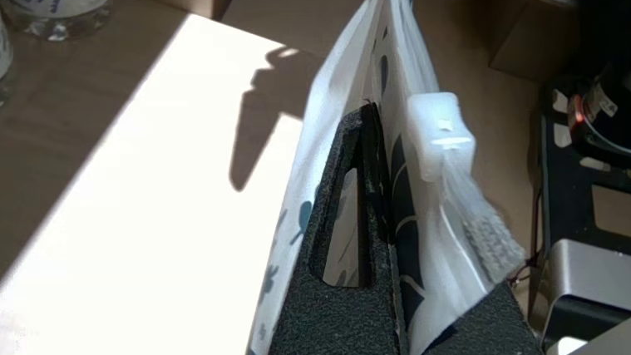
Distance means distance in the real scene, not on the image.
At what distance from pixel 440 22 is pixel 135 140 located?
63.76 inches

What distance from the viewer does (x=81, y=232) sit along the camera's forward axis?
0.288 m

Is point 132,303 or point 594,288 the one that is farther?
point 594,288

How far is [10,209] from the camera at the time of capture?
0.943 ft

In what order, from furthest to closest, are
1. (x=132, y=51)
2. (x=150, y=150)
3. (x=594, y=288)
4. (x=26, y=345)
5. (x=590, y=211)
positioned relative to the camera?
1. (x=590, y=211)
2. (x=594, y=288)
3. (x=132, y=51)
4. (x=150, y=150)
5. (x=26, y=345)

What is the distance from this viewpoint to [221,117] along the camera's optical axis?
0.348 meters

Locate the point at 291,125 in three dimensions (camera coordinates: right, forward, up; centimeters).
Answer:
(-1.5, 35.5, 3.5)

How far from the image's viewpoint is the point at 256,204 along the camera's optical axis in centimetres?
31.8

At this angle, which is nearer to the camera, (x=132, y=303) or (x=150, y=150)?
(x=132, y=303)

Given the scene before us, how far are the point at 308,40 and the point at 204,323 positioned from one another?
1.425 meters

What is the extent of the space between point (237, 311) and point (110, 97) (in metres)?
0.159

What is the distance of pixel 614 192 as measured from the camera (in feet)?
1.687

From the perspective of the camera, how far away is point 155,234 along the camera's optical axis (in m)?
0.295

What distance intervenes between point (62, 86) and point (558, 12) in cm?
138.9

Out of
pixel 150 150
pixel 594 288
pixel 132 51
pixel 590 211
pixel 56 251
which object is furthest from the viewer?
pixel 590 211

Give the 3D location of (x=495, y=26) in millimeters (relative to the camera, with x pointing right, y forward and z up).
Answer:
(579, 1676, 485)

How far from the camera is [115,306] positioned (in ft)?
0.889

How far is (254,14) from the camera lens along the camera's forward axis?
166.1 centimetres

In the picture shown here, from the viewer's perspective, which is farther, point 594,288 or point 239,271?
point 594,288

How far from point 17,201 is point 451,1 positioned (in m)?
1.808

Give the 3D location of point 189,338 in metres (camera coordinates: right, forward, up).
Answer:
(-0.061, 0.269, -0.078)

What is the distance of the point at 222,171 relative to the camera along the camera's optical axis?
32.6 cm

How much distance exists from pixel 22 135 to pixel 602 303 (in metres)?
0.433
